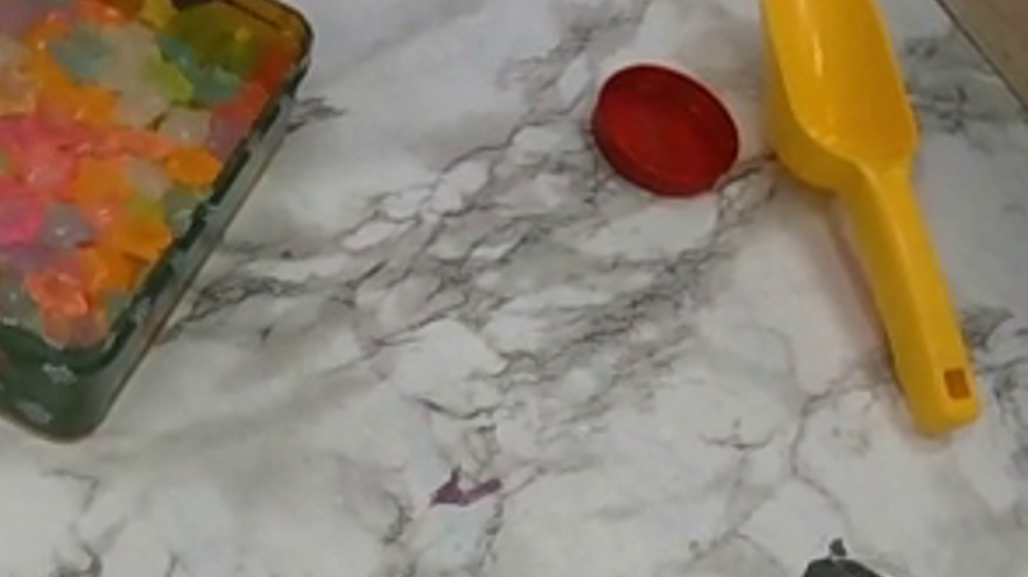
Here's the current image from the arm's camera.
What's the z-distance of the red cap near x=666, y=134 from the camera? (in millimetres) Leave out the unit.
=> 591
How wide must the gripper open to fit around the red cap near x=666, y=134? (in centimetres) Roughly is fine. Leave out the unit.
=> 6
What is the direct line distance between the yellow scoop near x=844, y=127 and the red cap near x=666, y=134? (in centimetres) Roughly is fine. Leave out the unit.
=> 7
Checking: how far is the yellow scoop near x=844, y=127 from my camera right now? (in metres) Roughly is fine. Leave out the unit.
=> 0.57
